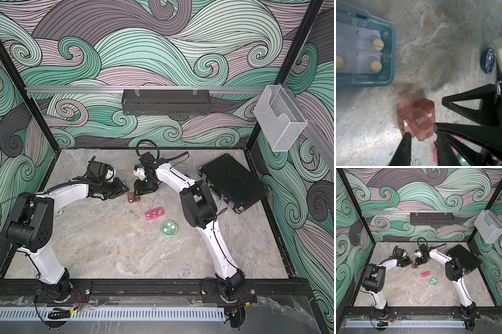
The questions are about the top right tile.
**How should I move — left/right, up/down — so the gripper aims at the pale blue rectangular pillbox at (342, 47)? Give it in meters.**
Slide 0.08 m to the left and 0.07 m up.

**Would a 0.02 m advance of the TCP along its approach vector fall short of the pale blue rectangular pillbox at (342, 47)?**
yes

